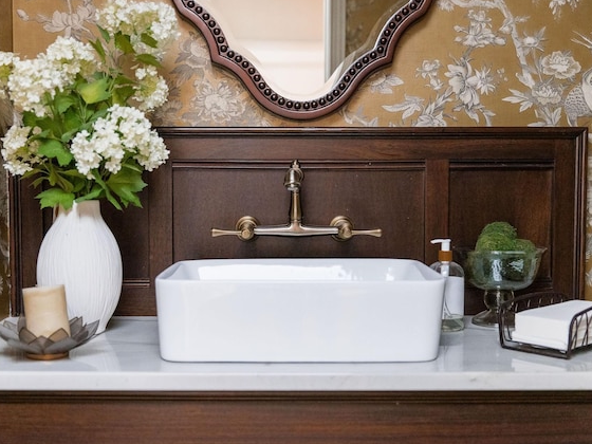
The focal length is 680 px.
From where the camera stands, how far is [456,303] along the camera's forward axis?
4.38 ft

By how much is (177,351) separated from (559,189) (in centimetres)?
92

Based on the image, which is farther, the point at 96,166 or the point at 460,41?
the point at 460,41

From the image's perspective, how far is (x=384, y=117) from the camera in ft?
4.88

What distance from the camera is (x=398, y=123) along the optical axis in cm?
149

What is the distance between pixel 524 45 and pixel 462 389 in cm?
83

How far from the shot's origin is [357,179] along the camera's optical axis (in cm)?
149

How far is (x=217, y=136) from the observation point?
147 centimetres

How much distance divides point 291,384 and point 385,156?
0.64 metres

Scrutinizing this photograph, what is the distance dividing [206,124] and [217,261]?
1.01 ft

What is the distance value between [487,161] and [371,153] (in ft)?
0.83

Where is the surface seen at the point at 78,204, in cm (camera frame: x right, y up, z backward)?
(-40, 3, -126)

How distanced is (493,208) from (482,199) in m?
0.03

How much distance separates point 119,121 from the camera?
3.99 ft

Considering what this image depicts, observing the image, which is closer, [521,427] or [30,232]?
[521,427]

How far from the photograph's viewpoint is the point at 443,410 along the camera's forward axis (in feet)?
3.38

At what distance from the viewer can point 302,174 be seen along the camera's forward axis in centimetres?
146

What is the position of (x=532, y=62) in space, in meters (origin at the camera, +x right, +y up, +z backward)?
(0.52, 0.35, -1.49)

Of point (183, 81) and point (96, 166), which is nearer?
point (96, 166)

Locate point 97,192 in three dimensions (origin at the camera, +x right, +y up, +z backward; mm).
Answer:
(-365, 53, -1245)

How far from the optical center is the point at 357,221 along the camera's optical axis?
58.8 inches
